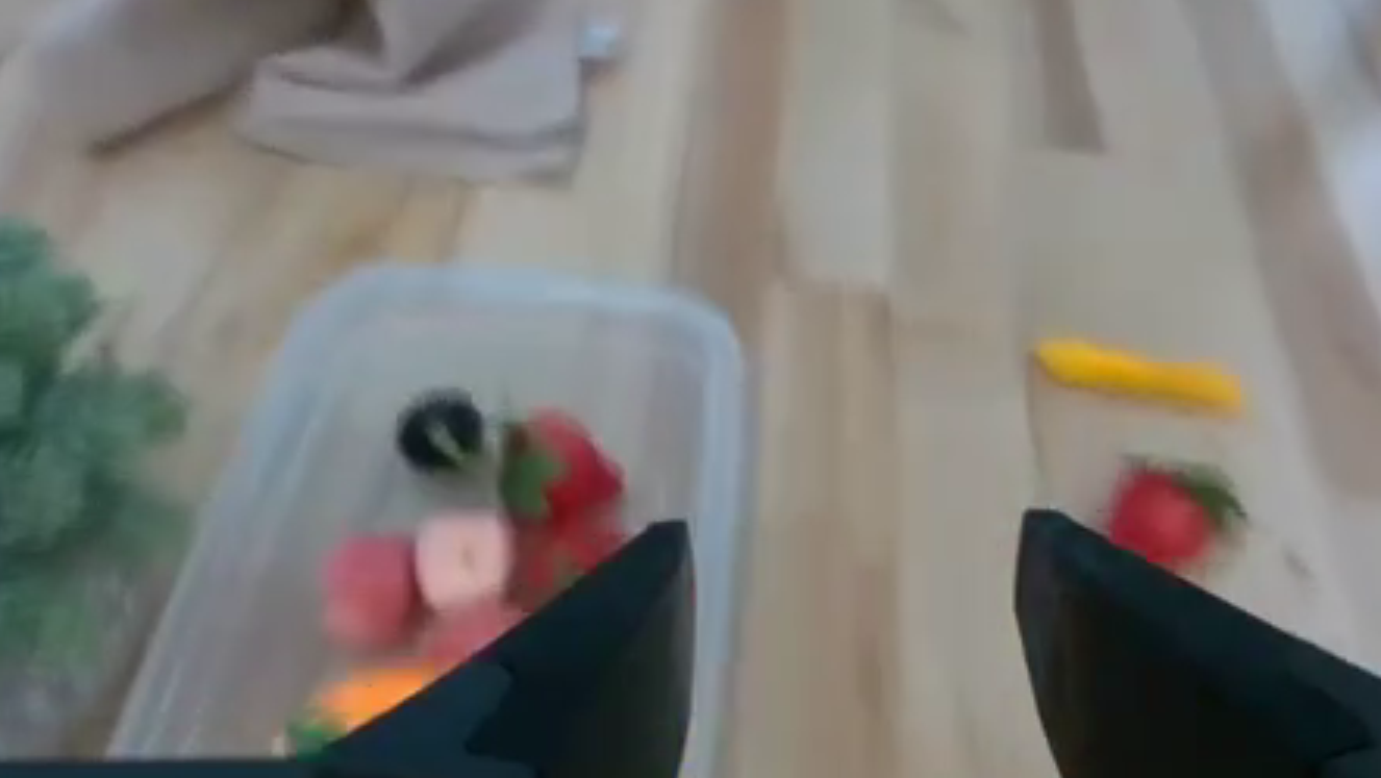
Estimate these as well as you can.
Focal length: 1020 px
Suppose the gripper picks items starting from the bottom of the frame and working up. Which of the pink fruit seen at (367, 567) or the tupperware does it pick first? the pink fruit
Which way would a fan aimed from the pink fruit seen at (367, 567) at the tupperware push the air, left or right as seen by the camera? right
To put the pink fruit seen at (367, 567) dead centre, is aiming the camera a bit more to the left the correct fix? yes
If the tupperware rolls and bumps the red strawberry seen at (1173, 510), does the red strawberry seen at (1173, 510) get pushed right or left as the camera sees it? right
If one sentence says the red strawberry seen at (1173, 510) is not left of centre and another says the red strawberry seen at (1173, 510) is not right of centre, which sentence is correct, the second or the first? the first
